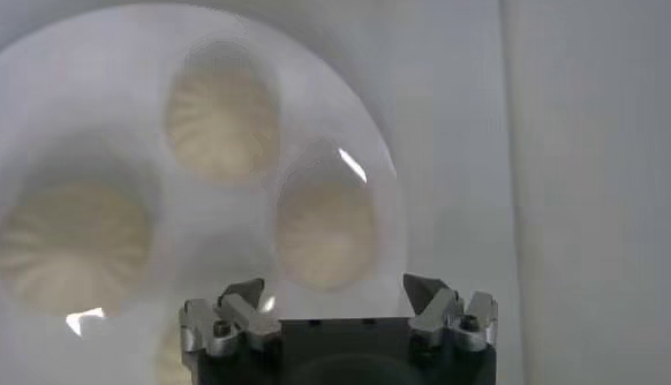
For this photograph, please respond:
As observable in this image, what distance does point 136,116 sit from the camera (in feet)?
0.858

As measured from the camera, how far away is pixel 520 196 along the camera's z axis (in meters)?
0.408

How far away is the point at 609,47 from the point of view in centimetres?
33.3

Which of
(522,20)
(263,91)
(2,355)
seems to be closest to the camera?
(2,355)

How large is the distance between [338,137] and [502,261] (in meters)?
0.224

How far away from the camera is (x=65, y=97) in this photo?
238 millimetres

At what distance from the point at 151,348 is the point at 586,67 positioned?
16.83 inches

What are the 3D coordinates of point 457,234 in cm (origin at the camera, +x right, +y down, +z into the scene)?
(12.0, 4.2, 37.8)

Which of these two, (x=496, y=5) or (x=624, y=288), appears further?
(x=496, y=5)

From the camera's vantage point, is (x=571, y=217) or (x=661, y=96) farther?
(x=571, y=217)

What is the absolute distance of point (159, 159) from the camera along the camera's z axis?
0.267m

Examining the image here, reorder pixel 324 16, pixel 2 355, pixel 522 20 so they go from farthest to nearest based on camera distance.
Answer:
pixel 522 20 → pixel 324 16 → pixel 2 355

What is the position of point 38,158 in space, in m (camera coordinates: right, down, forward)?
(-0.187, -0.021, 0.232)

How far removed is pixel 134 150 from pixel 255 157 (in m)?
0.085

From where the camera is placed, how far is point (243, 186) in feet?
0.958

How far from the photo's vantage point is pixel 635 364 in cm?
31.7

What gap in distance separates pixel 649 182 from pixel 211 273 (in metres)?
0.354

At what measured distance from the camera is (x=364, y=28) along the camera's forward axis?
13.83 inches

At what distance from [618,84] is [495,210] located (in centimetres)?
15.1

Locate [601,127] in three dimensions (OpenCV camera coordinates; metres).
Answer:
(0.235, -0.057, 0.341)

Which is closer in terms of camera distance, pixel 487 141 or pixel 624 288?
pixel 624 288

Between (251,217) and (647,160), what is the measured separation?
32.1 cm

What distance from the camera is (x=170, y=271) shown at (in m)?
0.265
